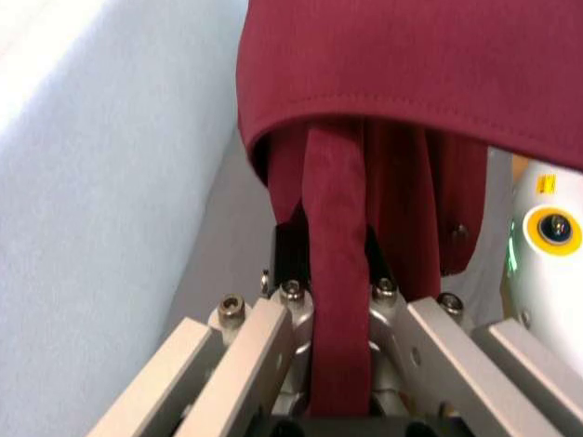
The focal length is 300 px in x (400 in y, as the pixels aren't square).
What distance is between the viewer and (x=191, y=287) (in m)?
0.627

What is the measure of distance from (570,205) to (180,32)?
824 mm

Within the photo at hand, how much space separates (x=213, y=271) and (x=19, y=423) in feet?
1.091

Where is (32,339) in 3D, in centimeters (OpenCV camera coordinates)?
(-36.7, 12.9, 41.6)

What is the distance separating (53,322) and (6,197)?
0.146 m

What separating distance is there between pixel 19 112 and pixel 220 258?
368 millimetres

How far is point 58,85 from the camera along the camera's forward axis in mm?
450

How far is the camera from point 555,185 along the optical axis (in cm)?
60.8

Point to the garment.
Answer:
(339, 301)

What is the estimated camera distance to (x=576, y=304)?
51.8cm

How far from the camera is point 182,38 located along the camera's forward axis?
2.125 ft

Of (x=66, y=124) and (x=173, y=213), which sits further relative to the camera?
(x=173, y=213)

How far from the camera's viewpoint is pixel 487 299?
0.425 metres

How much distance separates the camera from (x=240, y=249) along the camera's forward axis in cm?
63.8

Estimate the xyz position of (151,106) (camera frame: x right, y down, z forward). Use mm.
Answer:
(-273, -163, 580)

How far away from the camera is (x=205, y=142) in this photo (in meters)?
0.714
